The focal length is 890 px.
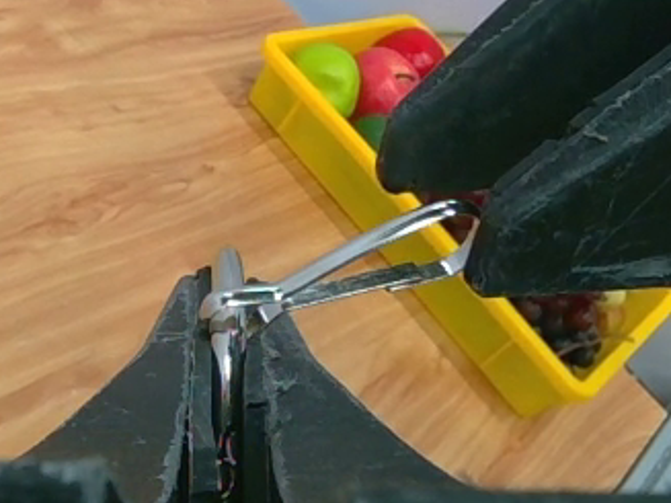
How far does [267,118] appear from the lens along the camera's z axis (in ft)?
2.441

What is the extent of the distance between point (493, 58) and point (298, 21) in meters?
0.814

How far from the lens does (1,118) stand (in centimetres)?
58.2

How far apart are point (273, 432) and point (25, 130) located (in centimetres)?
55.6

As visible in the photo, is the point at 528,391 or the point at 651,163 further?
the point at 528,391

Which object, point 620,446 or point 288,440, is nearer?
point 288,440

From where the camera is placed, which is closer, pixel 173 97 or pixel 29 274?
pixel 29 274

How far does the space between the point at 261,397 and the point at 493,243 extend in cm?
3.3

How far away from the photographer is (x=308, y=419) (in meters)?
0.089

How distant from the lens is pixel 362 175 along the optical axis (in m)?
0.697

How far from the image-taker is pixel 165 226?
1.993 ft

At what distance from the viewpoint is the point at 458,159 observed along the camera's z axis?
0.123 meters

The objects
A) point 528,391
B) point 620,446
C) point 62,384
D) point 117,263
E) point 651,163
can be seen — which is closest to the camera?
point 651,163

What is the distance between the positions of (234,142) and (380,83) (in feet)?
0.476

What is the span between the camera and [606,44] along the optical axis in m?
0.123

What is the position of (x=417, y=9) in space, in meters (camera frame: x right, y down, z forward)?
(0.082, -0.250, 0.913)

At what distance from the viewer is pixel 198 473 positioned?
0.249 ft

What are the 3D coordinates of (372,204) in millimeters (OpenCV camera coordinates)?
(27, -38, 702)

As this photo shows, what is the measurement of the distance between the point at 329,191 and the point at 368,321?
12.2 cm

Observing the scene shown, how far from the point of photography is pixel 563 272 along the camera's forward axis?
0.110m

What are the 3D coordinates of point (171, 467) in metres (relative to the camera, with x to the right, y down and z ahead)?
(-0.014, 0.018, 0.074)

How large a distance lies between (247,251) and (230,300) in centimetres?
51.4

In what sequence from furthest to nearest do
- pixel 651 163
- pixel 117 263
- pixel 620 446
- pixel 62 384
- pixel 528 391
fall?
pixel 620 446, pixel 528 391, pixel 117 263, pixel 62 384, pixel 651 163
